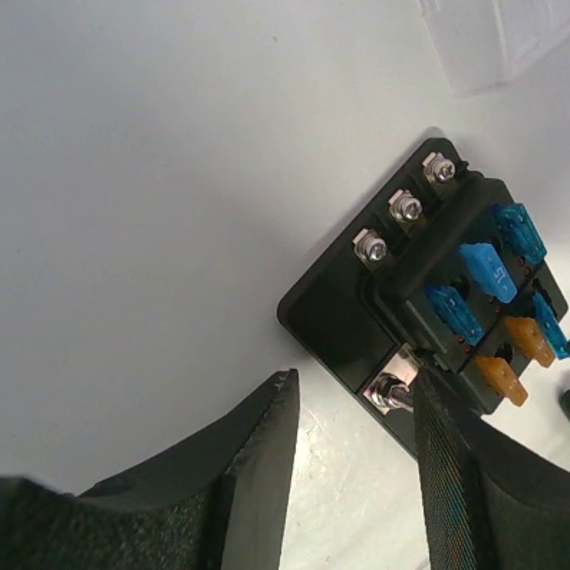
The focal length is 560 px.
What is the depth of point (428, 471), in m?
0.11
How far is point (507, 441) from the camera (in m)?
0.10
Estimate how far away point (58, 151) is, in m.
0.11
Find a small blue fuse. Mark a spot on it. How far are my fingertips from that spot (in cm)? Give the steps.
Where the fingertips would meet: at (331, 377), depth: about 15.0 cm
Small blue fuse: at (547, 322), depth: about 16.4 cm
Forward = object depth - fingertip depth = 16.4 - 15.0 = 1.4 cm
Right of the fingertips: about 6.3 cm
Down from the fingertips: about -1.4 cm
Distance = sqrt(forward^2 + right^2 + down^2) = sqrt(1.4^2 + 6.3^2 + (-1.4)^2) = 6.6 cm
